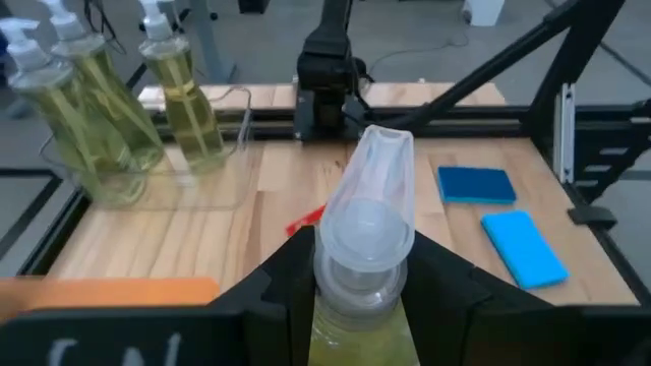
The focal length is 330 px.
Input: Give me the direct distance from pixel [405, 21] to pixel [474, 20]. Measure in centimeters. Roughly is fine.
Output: 63 centimeters.
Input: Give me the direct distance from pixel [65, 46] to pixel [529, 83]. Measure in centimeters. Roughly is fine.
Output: 267 centimeters.
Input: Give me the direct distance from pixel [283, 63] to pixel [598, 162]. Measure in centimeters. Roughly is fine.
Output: 224 centimeters.
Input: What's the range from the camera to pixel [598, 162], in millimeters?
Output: 611 millimeters.
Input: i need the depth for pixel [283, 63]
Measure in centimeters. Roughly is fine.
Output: 249 centimeters.
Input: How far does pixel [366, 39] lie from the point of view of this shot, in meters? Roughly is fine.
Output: 2.83 meters.
